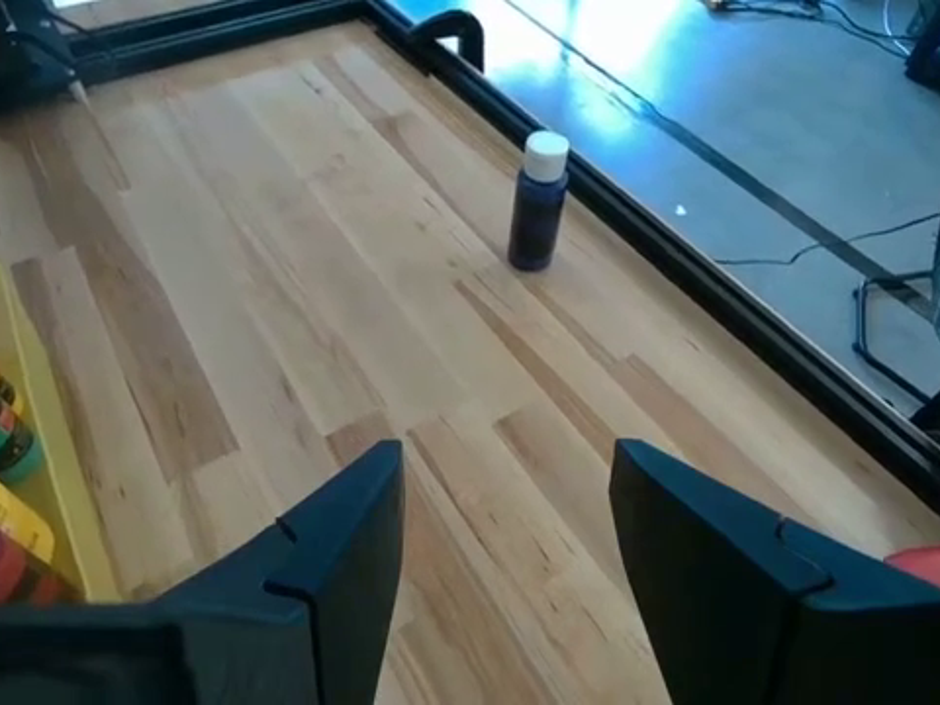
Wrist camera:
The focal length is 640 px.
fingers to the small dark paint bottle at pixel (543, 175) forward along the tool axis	0.323 m
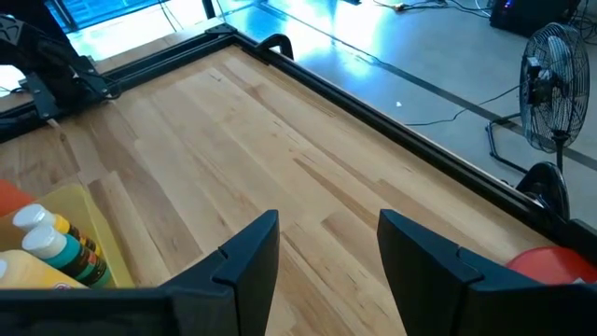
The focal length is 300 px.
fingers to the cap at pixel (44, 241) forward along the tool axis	0.144 m
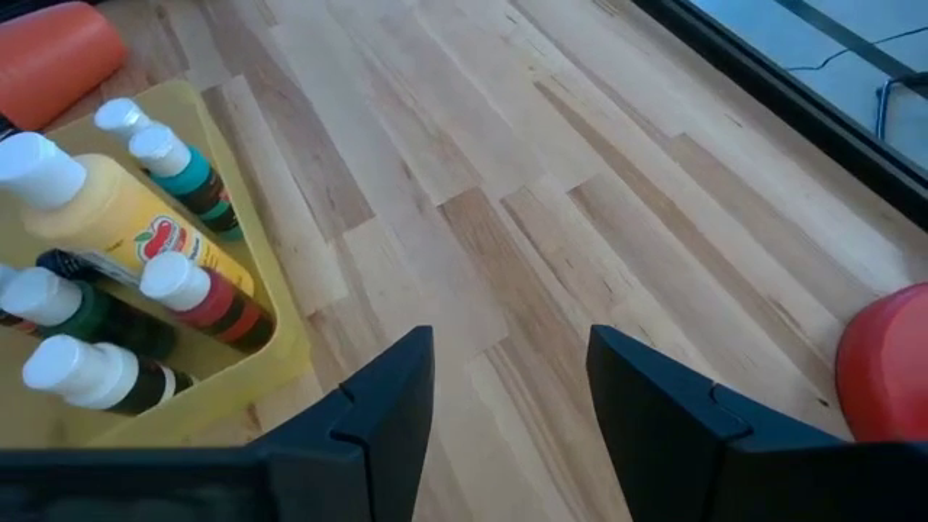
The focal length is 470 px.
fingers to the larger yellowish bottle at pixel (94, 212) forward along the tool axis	0.120 m
